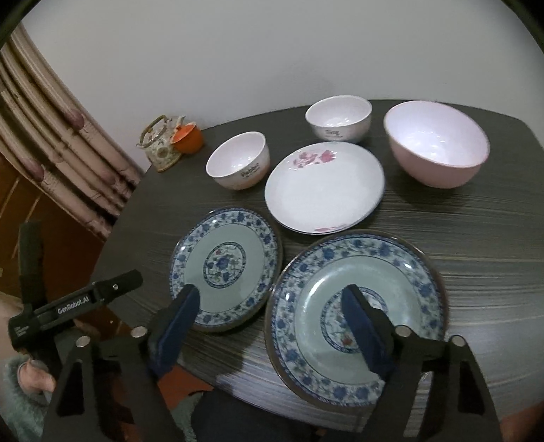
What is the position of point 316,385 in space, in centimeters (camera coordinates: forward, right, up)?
(16.9, 4.5, -16.3)

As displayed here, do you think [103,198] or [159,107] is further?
[103,198]

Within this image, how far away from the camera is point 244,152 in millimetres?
407

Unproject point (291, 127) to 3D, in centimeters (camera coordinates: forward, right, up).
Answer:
(45.9, 4.5, 21.1)

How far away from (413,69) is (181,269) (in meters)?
0.613

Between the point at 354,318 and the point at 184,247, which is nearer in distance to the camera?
the point at 354,318

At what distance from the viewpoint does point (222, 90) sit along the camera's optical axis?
1.699ft

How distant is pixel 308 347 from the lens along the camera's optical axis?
0.201 m

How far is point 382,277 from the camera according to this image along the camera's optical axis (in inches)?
8.45

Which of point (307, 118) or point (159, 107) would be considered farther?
point (159, 107)

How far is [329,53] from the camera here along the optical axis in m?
0.358

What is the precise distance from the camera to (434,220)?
0.742 ft

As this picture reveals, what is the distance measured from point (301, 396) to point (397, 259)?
176 mm

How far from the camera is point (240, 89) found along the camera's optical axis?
0.503 meters

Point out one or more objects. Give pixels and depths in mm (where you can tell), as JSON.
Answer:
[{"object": "white flowered plate", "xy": [324, 187], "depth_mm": 320}, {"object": "fuzzy sleeve", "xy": [17, 408]}, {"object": "pink bowl", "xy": [436, 141], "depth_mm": 251}]

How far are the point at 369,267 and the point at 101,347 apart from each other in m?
0.248

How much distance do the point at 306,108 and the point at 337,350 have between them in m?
0.512

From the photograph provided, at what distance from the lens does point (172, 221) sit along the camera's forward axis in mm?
432
